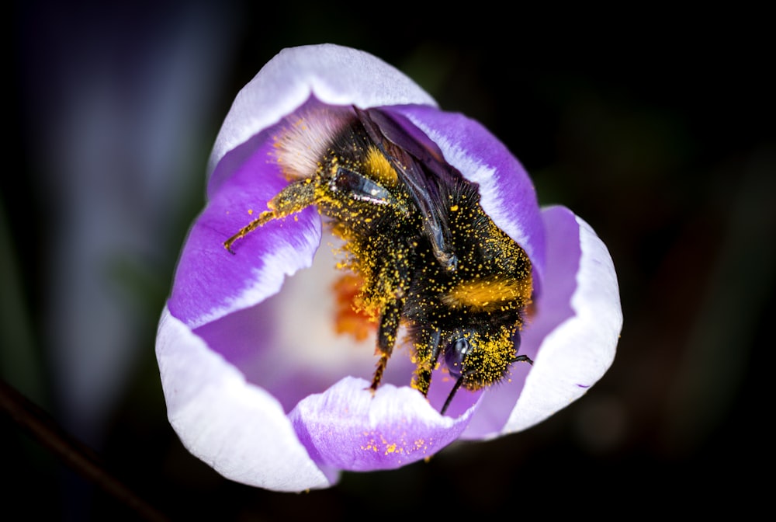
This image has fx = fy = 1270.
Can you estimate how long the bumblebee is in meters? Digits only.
0.022

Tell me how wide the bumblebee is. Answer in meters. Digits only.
0.011

